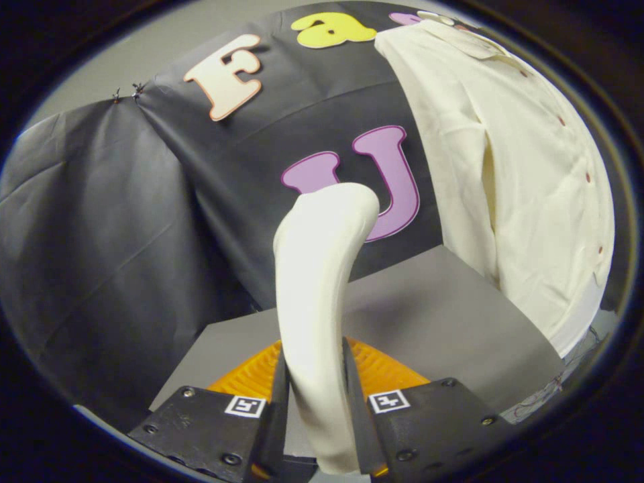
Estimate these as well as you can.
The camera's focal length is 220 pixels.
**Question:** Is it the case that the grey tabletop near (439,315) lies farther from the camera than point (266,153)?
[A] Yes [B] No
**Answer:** [B]

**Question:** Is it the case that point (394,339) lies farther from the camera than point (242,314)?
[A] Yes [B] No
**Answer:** [B]

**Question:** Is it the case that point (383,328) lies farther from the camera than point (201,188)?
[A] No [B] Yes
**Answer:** [A]

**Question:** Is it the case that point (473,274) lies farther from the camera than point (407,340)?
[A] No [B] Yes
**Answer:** [B]

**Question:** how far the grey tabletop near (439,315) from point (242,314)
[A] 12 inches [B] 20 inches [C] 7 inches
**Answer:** [B]

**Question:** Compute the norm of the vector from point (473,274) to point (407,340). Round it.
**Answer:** 5 inches

